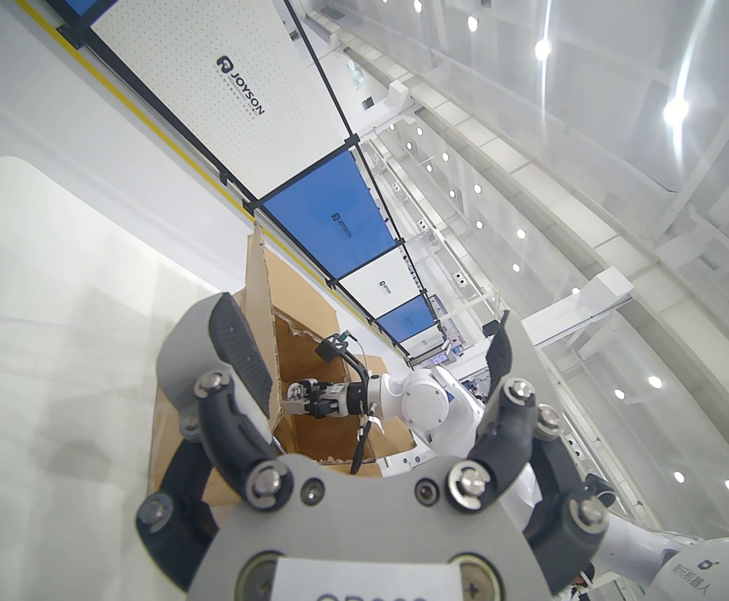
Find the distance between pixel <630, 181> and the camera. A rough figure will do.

4.0m

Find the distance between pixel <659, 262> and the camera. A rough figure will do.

4.2m

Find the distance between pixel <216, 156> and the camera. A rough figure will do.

2.1m

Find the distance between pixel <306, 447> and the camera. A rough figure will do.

0.6m

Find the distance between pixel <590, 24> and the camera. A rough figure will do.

3.1m

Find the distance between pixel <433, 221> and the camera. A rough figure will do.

7.7m

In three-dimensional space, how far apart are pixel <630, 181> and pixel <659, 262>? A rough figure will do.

1.5m

